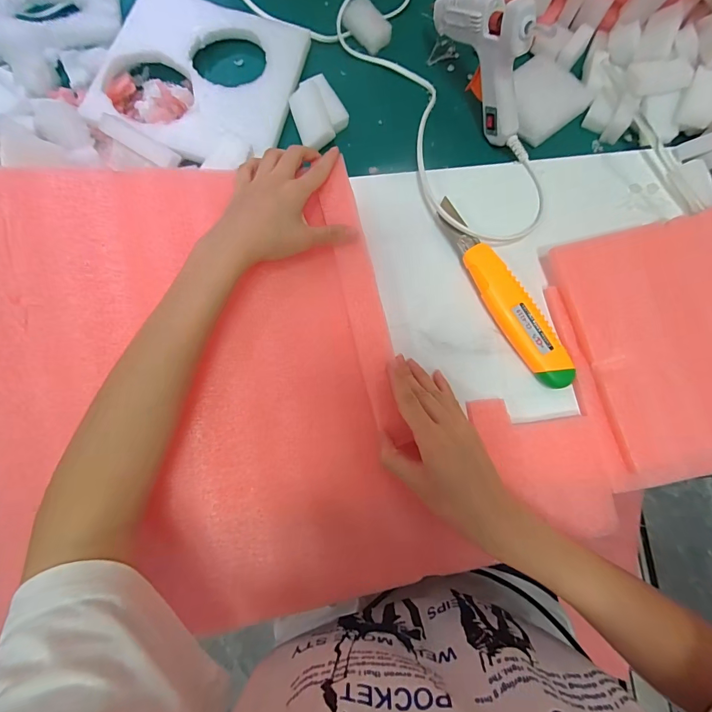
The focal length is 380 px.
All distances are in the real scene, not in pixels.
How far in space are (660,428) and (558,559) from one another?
0.448 feet

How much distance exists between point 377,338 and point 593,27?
1.305 ft

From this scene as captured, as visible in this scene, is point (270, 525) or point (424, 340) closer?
point (270, 525)

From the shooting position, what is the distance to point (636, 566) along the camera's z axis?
982 millimetres

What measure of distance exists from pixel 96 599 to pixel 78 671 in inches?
1.12

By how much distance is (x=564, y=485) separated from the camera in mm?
308

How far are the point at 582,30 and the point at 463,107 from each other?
0.143 meters

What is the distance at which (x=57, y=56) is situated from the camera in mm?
381

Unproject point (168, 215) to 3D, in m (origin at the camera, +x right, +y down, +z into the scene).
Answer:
(-0.157, -0.117, 0.310)

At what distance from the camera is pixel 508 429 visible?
1.028 feet

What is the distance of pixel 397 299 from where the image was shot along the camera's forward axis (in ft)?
1.136

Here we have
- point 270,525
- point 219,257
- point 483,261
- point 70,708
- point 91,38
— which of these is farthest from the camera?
point 91,38

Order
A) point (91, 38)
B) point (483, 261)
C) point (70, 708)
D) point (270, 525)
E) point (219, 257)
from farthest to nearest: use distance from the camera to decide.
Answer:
point (91, 38) > point (483, 261) > point (270, 525) > point (219, 257) > point (70, 708)

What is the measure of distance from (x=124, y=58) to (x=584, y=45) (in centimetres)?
46.5

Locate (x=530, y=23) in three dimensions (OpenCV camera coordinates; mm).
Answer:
(137, -261, 289)

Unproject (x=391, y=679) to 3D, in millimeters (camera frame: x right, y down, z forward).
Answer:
(22, 199, 239)

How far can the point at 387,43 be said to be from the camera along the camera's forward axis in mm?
398

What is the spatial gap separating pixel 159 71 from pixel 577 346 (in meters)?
0.501

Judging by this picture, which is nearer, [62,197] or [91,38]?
[62,197]

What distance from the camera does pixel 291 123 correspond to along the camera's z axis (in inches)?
14.90

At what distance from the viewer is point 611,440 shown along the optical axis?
12.25 inches

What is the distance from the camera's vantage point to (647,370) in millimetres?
311

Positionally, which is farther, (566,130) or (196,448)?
(566,130)
